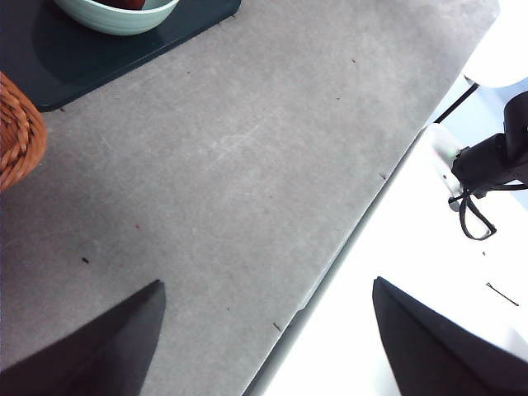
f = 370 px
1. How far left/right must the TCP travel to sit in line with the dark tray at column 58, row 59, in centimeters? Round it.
Left 17 cm.
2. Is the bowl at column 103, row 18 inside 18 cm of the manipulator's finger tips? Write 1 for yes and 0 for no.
0
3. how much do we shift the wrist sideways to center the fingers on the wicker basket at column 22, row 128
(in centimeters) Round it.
Left 15 cm.
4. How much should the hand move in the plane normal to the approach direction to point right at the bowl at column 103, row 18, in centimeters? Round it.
Left 13 cm / up 10 cm.
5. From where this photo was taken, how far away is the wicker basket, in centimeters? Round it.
22 cm.
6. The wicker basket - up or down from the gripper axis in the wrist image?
Up.
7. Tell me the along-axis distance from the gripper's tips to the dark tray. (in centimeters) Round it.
22 cm.
